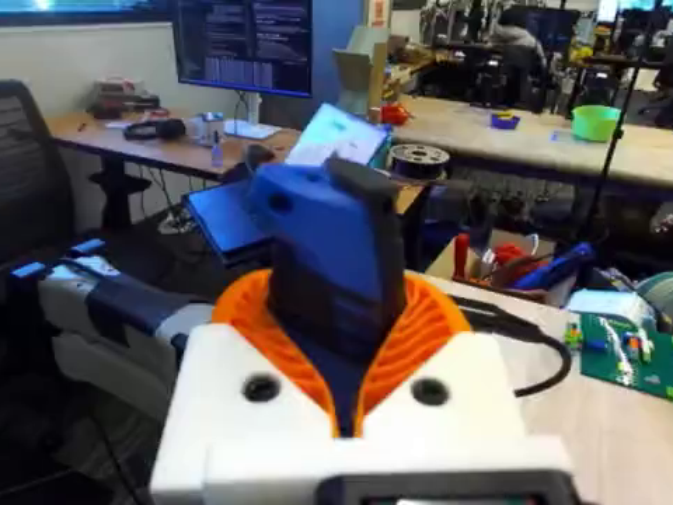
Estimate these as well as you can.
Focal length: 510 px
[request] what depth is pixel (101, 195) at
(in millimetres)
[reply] It's 2584 mm away.
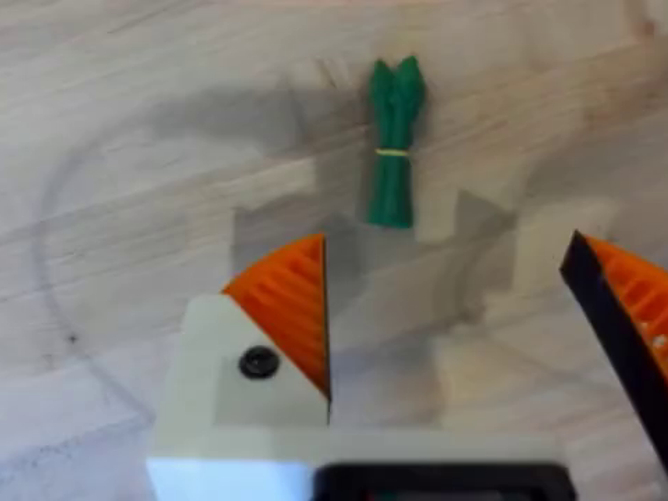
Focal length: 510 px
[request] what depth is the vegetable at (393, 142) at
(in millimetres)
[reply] It's 323 mm away.
